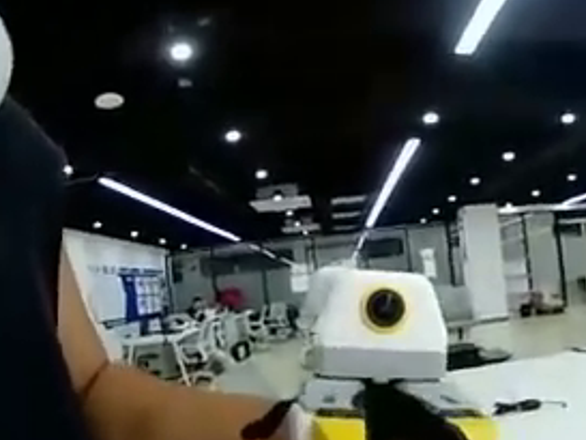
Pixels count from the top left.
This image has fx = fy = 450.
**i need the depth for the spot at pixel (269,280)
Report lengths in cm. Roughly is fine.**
555 centimeters

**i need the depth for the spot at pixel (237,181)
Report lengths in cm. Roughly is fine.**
527 centimeters

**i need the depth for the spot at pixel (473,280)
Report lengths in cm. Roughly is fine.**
489 centimeters

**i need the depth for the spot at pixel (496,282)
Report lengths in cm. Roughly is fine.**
483 centimeters

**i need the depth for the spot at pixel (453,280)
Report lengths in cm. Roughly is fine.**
497 centimeters

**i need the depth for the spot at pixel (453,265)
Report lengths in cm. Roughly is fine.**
500 centimeters

